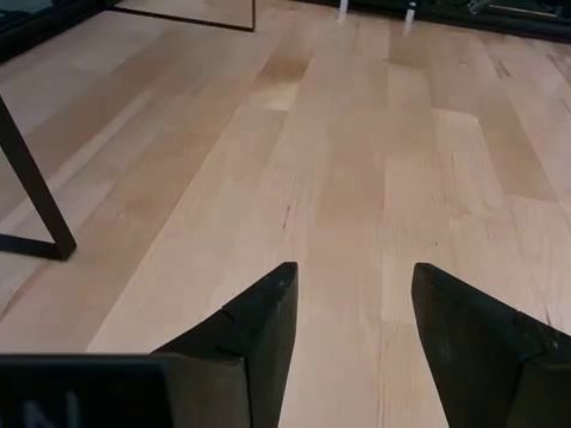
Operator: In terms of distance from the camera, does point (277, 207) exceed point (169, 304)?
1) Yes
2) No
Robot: 1
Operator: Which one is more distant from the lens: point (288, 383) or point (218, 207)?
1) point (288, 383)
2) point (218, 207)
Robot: 2
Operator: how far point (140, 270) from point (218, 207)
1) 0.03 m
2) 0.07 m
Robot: 2
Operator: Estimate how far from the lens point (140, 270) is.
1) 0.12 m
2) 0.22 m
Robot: 2
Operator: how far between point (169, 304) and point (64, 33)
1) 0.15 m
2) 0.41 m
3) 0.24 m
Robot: 2
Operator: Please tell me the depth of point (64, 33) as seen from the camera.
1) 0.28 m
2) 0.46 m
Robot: 2
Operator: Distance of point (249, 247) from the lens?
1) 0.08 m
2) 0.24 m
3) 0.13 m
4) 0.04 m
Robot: 2
